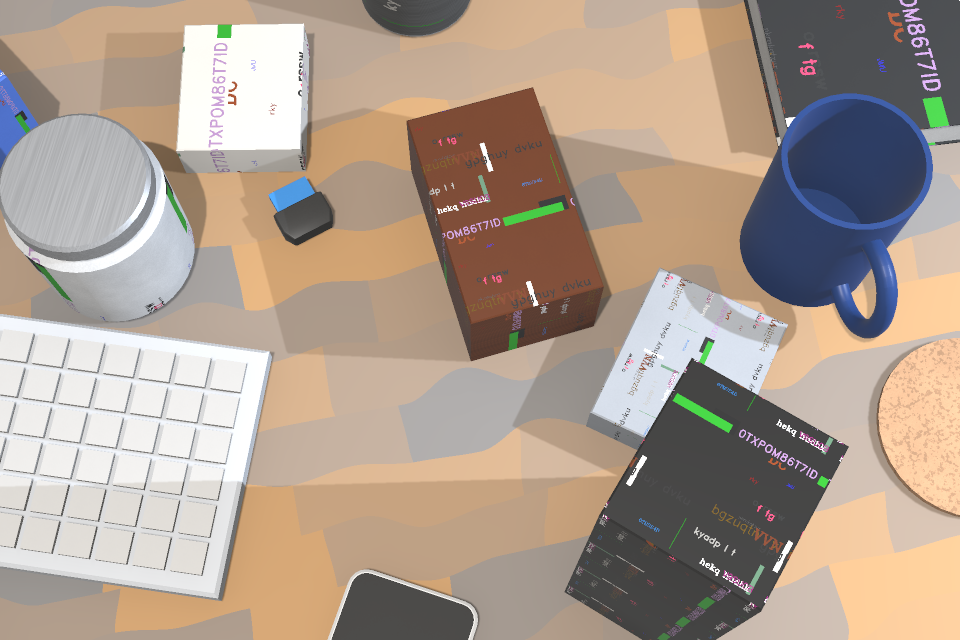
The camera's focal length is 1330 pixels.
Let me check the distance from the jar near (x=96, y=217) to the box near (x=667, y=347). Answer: My estimate is 0.291 m.
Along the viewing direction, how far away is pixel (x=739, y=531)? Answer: Roughly 0.480 m.
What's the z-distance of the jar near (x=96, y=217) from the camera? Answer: Its depth is about 0.632 m.
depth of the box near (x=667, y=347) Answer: Close to 0.684 m.
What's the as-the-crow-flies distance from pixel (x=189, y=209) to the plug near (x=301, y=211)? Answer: Best guess: 0.066 m.
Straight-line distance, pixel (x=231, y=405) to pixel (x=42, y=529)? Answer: About 0.111 m apart.
